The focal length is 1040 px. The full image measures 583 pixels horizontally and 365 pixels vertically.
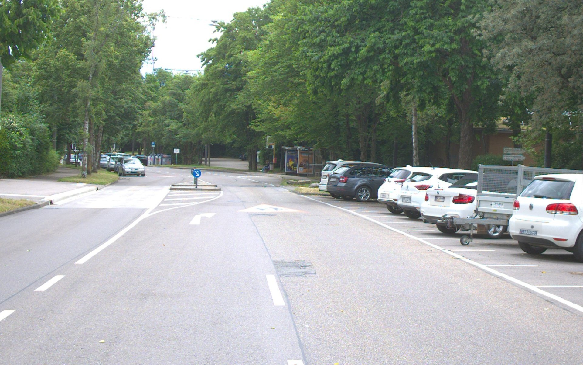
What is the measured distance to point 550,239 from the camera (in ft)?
56.6

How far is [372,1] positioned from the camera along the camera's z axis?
123 ft

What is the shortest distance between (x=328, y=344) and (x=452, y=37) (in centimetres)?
2794

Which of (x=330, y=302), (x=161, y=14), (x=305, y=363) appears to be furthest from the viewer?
(x=161, y=14)

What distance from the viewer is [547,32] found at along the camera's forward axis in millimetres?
27264

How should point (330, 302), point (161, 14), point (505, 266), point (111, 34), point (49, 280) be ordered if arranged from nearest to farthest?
point (330, 302), point (49, 280), point (505, 266), point (111, 34), point (161, 14)

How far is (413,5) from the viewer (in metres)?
37.9

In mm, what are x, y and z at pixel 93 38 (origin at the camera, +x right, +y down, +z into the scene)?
(-11749, -8334, 62247)

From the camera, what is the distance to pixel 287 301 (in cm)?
1136

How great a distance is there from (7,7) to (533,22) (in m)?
14.7

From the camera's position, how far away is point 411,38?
3686cm

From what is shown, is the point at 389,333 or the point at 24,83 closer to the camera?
the point at 389,333

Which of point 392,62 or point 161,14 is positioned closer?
point 392,62

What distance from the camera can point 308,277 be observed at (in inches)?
544

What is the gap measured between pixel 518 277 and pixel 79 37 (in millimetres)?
48822

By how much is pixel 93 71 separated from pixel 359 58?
2477 centimetres

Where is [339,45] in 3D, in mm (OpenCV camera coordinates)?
(1847, -4866, 38338)

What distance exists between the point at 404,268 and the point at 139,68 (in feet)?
153

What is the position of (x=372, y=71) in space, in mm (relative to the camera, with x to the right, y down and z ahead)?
(3001, -3832, 37535)

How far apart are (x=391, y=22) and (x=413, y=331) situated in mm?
29878

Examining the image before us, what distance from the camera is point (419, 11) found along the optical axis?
3727 cm

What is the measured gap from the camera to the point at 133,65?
62.1 meters

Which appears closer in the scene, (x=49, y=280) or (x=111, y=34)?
(x=49, y=280)
